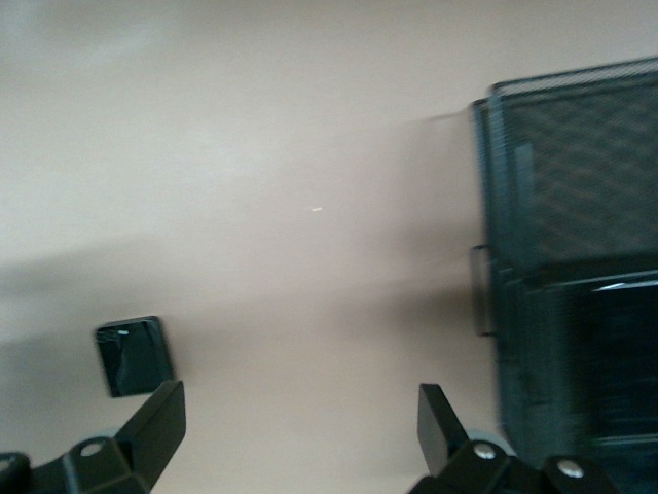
[INFO] proximity winner the spot at pixel (403, 252) vs the spot at pixel (531, 470): the spot at pixel (531, 470)
[INFO] the spot at pixel (241, 256) vs the spot at pixel (53, 470) closest: the spot at pixel (53, 470)
[INFO] the spot at pixel (301, 95) vs the spot at pixel (224, 475) nearer camera: the spot at pixel (301, 95)
[INFO] the spot at pixel (234, 300) depth estimate: 41.8 cm
[INFO] Euclidean distance the spot at pixel (224, 475) to the spot at pixel (53, 470): 40.2 cm
[INFO] straight-line distance the spot at pixel (301, 95) to the spot at pixel (234, 300): 21.7 cm
